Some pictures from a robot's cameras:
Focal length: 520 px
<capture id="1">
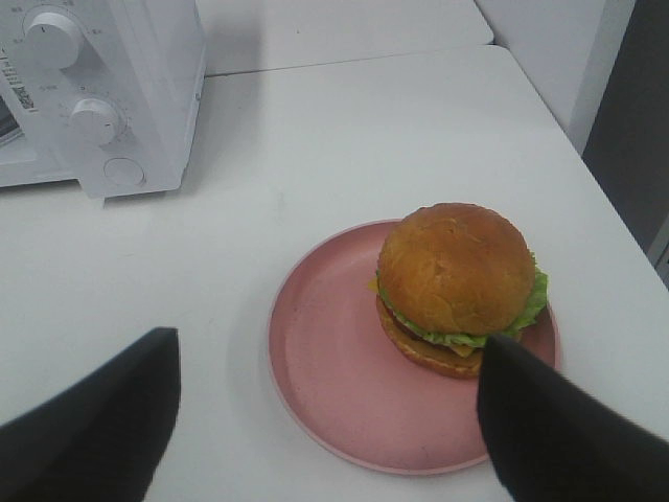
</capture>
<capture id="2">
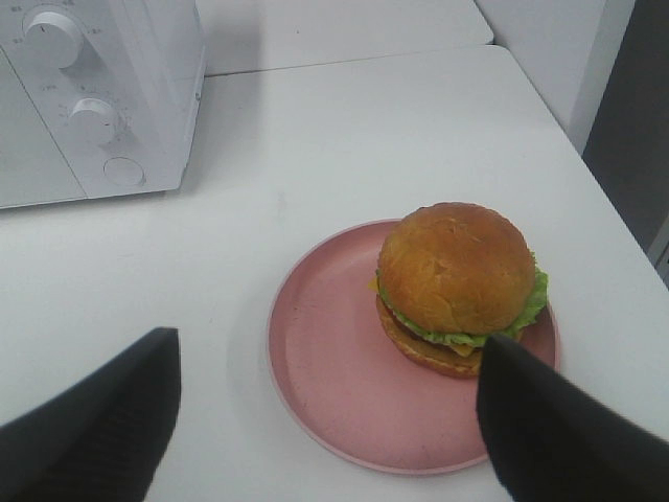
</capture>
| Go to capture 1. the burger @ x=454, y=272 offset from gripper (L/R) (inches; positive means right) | 3 |
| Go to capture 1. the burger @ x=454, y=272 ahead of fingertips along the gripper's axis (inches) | 7 |
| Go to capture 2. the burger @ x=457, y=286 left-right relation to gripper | right |
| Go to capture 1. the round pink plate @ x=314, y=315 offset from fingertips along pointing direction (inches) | 10 |
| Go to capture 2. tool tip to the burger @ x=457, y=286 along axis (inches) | 7 |
